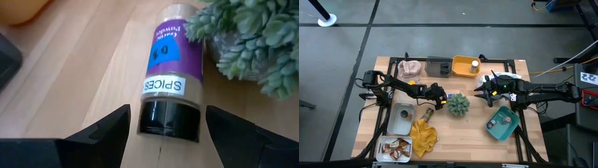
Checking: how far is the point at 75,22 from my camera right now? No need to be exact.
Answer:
0.19m.
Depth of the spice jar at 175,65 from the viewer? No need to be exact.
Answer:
0.10m.
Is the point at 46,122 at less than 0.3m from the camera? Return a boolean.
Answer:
True
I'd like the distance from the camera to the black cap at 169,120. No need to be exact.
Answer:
0.09m.
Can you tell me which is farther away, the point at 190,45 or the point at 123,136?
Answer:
The point at 190,45.
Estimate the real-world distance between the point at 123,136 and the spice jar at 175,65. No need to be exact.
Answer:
0.06m.
